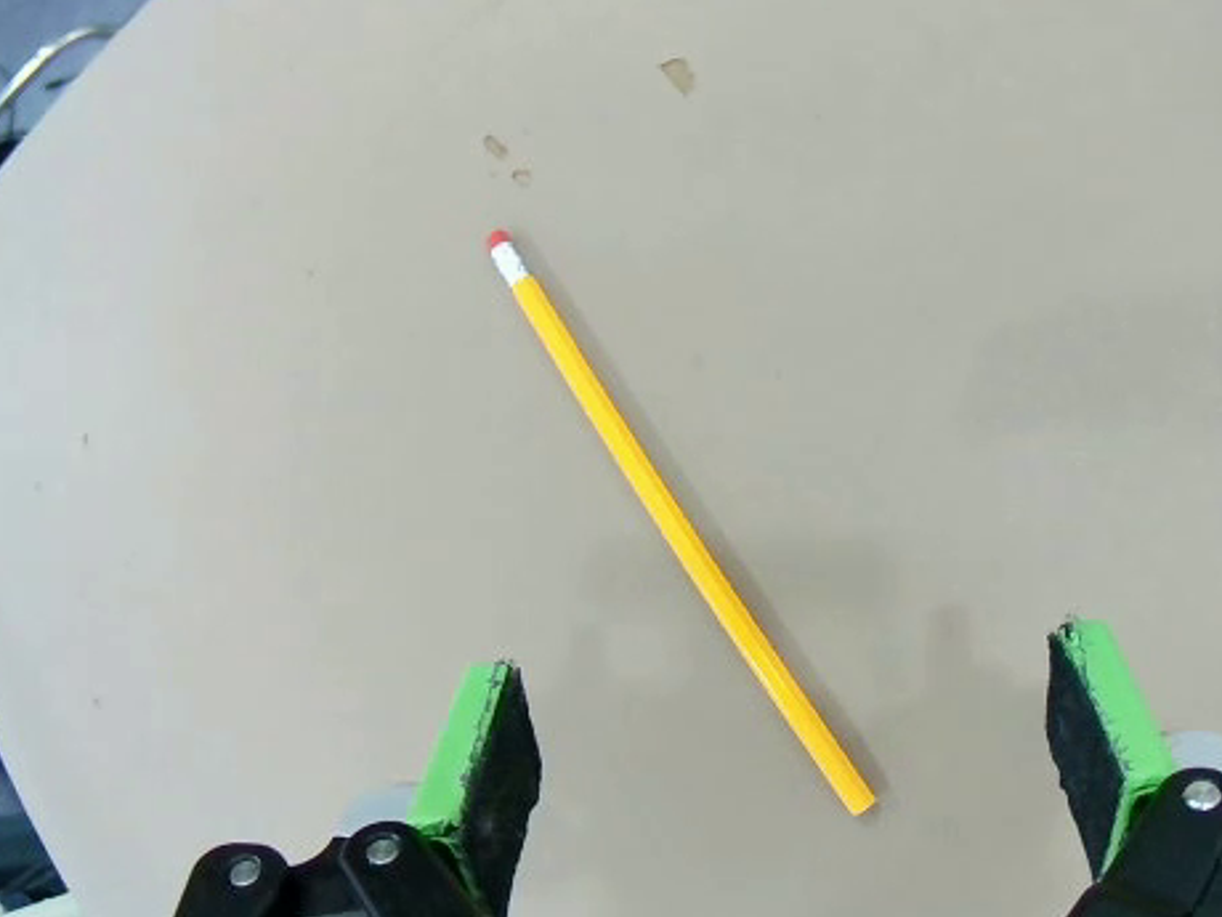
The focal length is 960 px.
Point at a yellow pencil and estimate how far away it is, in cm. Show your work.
Position in the image: (644, 477)
Edge pixels: (489, 239), (862, 808)
Size in pixels = sqrt((862 - 489)^2 + (808 - 239)^2) = 680 px
Real size: about 18.4 cm
Depth = focal length * real size / size in pixels = 960 * 18.4 / 680 = 26.0 cm
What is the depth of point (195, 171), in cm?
28.9
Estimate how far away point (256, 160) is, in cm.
28.5
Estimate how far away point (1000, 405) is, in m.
0.24
